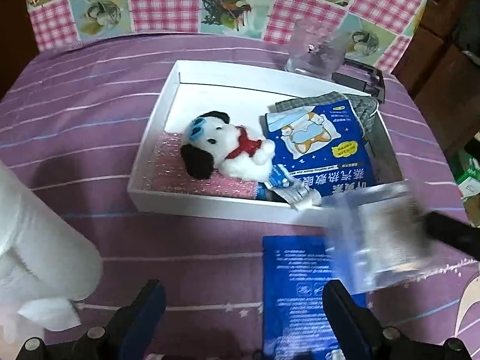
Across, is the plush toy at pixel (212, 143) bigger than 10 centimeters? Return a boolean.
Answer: false
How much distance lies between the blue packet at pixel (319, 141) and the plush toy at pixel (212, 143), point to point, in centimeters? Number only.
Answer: 11.1
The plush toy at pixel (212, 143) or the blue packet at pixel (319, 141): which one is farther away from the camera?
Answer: blue packet
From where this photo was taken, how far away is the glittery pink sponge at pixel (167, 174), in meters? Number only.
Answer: 0.220
